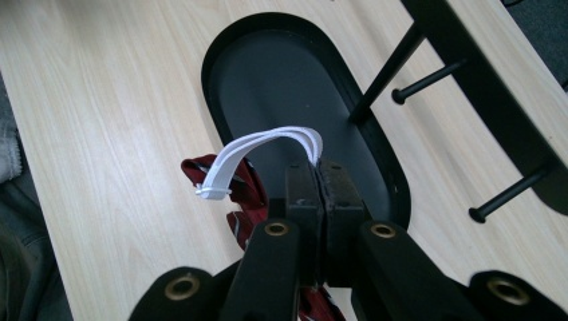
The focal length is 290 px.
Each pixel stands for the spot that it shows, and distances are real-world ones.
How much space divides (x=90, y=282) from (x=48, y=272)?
0.454ft

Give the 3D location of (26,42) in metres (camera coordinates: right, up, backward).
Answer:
(-0.302, 0.140, -0.340)

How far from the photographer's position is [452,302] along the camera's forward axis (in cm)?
5.0

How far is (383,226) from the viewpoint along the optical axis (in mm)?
74

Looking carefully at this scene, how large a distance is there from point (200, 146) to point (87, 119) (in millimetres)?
130

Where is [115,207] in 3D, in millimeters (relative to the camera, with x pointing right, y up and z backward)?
(-174, -49, -302)

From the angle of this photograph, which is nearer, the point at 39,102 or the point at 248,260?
the point at 248,260

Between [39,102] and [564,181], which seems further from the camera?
[39,102]

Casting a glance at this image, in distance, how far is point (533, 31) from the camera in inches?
48.81

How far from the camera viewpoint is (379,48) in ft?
1.170

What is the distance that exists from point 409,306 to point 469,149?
34.6 cm

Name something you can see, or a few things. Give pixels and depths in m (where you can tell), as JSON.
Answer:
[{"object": "dark red striped bow", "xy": [231, 181]}, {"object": "black stand", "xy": [496, 86], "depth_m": 0.136}]

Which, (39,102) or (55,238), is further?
(39,102)

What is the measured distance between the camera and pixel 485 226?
1.029 feet

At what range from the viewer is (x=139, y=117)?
32.5cm

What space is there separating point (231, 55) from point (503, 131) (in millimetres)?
285

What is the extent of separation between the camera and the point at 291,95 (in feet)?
1.099

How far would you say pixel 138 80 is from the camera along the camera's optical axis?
0.335 metres
